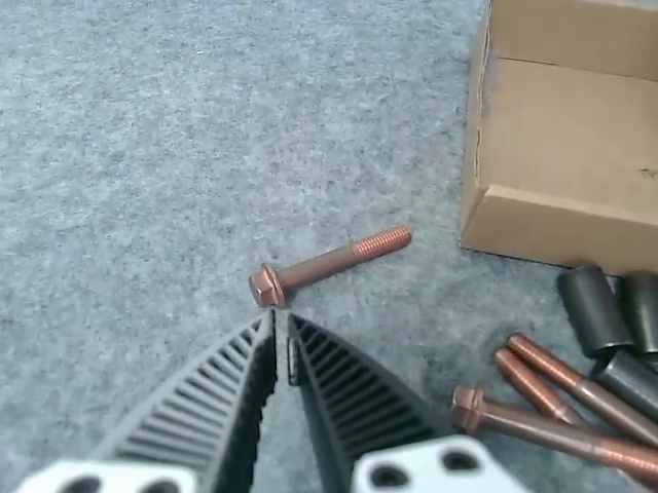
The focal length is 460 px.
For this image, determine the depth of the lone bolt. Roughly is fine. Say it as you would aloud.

One hundred ninety-two millimetres.

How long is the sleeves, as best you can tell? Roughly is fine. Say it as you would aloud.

Thirty-three millimetres.

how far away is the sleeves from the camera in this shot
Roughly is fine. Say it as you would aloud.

One hundred seventy-six millimetres.

